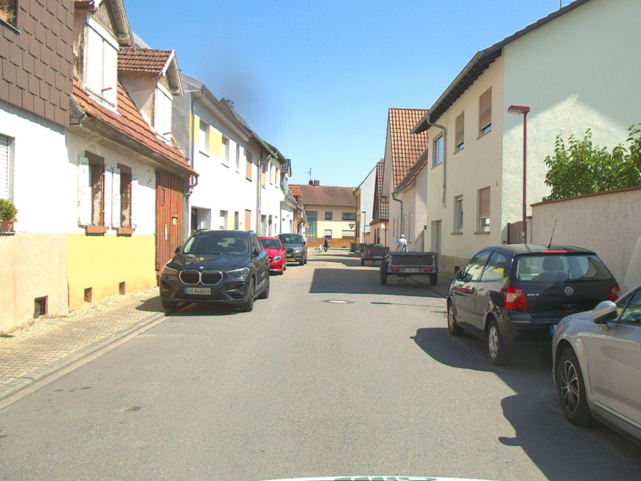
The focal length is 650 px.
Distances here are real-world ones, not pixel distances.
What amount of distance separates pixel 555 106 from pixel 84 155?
1194cm

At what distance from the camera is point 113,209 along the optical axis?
46.2 feet

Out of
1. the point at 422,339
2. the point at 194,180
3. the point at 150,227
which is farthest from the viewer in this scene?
the point at 194,180

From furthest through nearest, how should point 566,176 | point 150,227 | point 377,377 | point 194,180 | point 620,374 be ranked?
1. point 194,180
2. point 150,227
3. point 566,176
4. point 377,377
5. point 620,374

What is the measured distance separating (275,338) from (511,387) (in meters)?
3.84

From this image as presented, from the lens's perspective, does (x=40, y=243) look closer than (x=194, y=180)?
Yes

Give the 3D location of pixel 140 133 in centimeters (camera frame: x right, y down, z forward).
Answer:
(-439, -249, 1598)

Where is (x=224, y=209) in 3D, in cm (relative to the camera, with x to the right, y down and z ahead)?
(-393, -122, 2683)

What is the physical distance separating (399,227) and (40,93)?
32.6m

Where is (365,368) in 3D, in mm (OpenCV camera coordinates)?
(535, 1421, 7559)

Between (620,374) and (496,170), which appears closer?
(620,374)

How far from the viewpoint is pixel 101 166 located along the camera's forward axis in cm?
1343

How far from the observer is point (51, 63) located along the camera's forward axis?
10.7 metres

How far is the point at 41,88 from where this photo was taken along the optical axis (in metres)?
10.2

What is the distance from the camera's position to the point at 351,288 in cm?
1914

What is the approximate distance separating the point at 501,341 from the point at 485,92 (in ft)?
42.1

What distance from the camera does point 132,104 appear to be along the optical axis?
18.0m

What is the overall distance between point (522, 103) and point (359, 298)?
6.70 metres

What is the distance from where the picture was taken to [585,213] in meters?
11.9

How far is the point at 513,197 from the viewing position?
56.2 feet

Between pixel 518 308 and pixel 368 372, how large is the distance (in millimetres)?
1984

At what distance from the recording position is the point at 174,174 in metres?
19.7
